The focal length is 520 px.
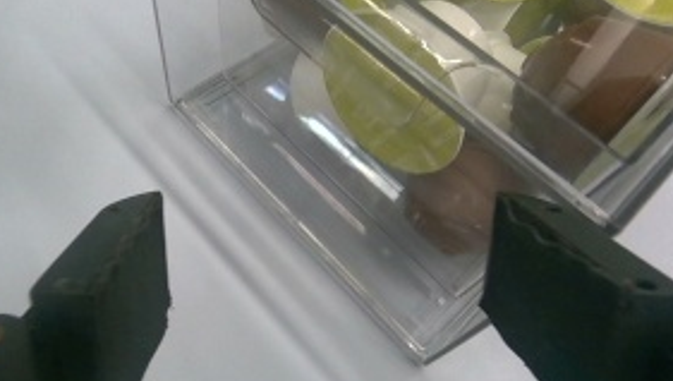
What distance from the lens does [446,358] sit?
195 mm

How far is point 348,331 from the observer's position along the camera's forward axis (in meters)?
0.194

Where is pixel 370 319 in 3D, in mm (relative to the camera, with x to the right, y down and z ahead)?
(12, 49, 197)

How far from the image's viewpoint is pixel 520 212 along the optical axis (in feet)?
0.296

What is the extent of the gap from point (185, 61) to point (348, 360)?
0.452 ft

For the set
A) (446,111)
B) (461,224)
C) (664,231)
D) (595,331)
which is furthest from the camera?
(664,231)

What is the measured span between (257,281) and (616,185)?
12.8 cm

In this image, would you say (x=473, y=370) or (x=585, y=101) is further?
(x=473, y=370)

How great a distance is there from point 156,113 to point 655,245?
0.225 metres

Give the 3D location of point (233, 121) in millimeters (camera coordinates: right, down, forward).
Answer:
(-47, -31, 233)

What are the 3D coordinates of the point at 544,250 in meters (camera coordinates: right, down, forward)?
(0.031, 0.009, 0.082)

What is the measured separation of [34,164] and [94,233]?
155 mm

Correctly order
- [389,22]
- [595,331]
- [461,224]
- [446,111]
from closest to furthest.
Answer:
[595,331] → [446,111] → [389,22] → [461,224]

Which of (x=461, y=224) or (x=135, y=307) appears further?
(x=461, y=224)

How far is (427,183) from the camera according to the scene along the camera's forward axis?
183mm

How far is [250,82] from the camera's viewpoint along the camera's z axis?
9.35 inches

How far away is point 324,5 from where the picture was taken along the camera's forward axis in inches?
4.68

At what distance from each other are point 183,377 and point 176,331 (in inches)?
0.64

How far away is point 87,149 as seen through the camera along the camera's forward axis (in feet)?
0.703

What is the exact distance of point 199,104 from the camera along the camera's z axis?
23.5cm

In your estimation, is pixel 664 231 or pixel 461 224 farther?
pixel 664 231

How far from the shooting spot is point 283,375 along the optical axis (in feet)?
0.596

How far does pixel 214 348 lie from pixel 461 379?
0.090 metres
